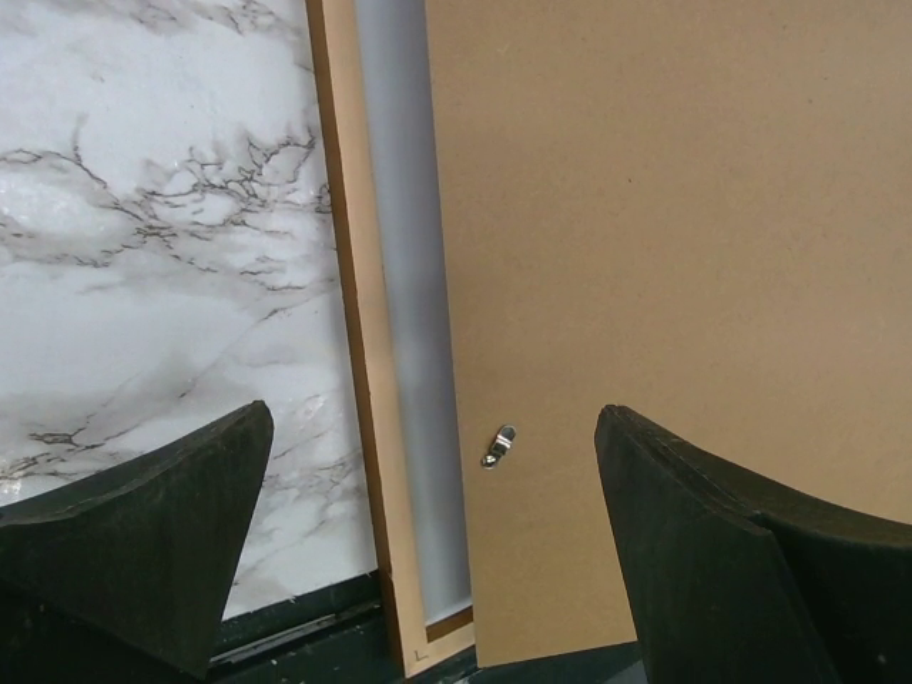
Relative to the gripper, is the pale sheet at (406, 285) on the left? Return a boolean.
True
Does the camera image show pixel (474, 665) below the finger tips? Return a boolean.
True.
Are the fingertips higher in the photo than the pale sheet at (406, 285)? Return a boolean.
False.
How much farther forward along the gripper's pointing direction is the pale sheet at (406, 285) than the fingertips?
About 0.134 m, forward only.
